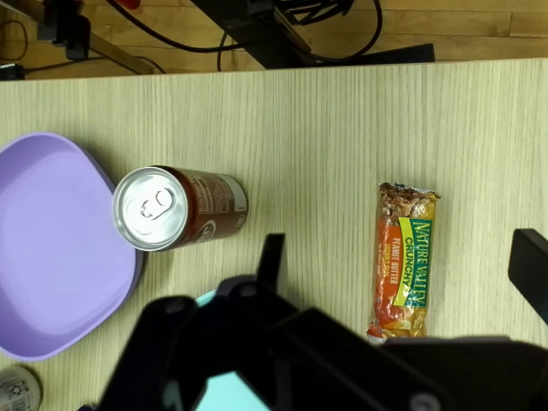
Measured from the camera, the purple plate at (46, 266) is 40.2 cm away.
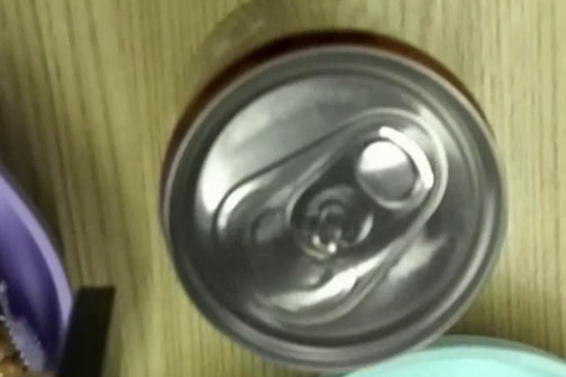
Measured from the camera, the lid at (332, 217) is 14.0 cm away.
